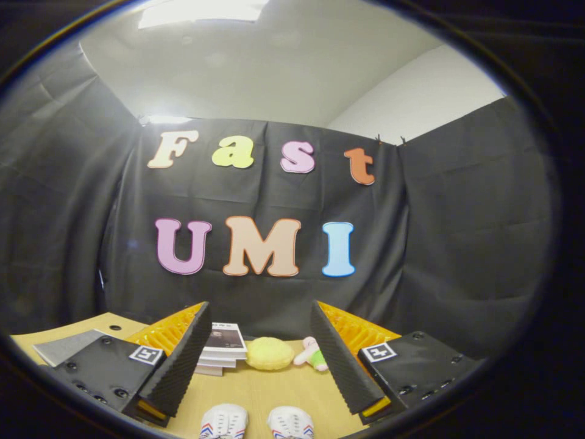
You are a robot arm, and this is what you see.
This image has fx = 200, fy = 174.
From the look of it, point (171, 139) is 42.5 inches from the camera.
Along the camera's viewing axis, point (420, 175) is 42.5 inches out.
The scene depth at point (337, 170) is 46.0 inches.
